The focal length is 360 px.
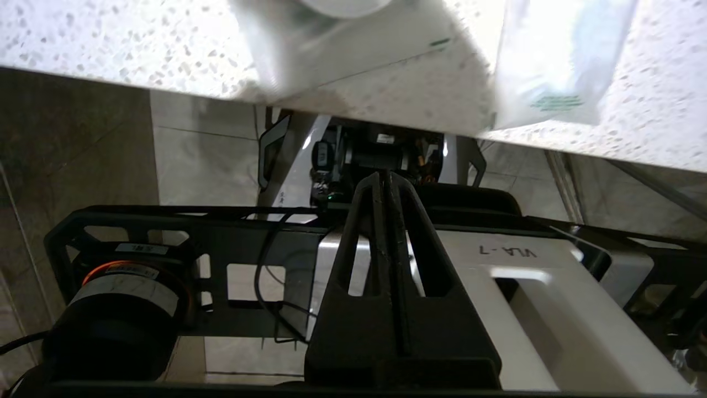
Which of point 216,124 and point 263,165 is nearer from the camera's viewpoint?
point 263,165

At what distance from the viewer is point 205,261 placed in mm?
346

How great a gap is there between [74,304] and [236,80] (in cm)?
22.6

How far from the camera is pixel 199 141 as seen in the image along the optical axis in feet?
3.587

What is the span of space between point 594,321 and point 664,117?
0.536 ft

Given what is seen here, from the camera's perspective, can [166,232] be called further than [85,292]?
Yes

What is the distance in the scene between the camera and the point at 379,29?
178 millimetres

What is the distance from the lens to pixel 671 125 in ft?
0.729

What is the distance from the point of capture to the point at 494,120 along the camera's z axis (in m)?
0.206

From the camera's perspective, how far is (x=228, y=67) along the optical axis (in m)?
0.183

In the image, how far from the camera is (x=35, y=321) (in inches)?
25.22

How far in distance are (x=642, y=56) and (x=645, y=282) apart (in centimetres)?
31.1

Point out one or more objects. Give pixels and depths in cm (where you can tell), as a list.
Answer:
- rectangular packet [552, 55]: 19.1 cm
- white disc [346, 6]

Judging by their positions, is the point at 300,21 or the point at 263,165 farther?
the point at 263,165

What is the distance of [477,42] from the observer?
0.615 feet

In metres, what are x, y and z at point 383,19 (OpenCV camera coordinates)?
(0.015, -0.089, 0.175)

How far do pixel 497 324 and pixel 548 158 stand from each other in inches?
44.56

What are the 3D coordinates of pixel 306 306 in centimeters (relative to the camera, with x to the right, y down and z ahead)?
(-4.8, 10.8, 36.9)
